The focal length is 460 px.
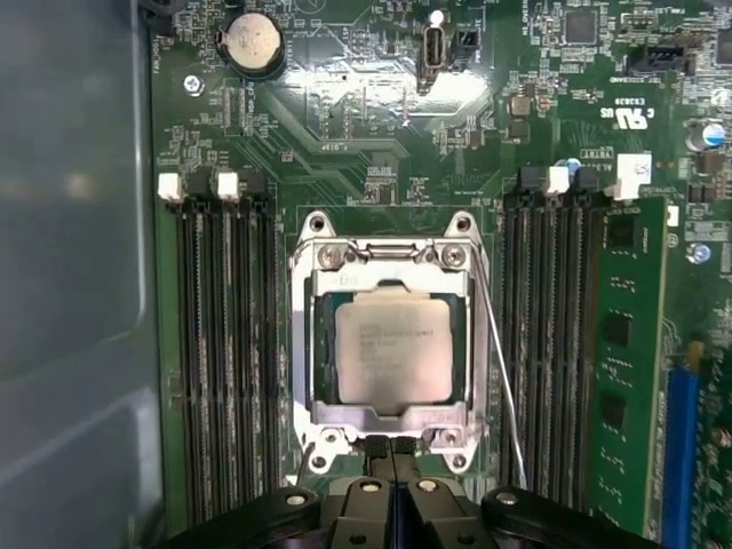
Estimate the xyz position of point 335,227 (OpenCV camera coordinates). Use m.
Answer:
(-0.011, -0.020, 0.174)

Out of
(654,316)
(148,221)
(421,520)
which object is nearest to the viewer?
(421,520)

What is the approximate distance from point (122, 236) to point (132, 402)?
6.0cm

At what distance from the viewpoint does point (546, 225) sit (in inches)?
6.71

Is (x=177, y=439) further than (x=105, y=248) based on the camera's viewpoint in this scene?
Yes

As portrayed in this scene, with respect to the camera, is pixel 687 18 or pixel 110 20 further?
pixel 687 18

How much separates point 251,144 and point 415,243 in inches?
2.86

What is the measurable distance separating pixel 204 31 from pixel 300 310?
11.1cm

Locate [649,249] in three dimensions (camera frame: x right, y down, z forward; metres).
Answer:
(0.093, -0.010, 0.146)

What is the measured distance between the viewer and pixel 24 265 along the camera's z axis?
0.11 meters

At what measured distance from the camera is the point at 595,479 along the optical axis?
171mm

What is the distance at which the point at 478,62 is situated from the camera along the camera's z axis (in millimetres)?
171

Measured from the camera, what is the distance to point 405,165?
0.567ft

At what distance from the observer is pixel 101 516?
0.479ft

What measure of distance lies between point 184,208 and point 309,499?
0.11 meters

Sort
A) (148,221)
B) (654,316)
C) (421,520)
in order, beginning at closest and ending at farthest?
(421,520), (654,316), (148,221)

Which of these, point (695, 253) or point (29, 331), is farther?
point (695, 253)

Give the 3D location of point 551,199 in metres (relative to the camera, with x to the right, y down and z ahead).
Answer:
(0.069, -0.029, 0.165)

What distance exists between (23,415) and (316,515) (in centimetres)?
7.5

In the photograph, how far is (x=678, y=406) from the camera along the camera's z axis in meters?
0.17

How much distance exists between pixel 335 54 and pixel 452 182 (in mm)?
65

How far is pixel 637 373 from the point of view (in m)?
0.15

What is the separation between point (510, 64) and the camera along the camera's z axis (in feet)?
0.56
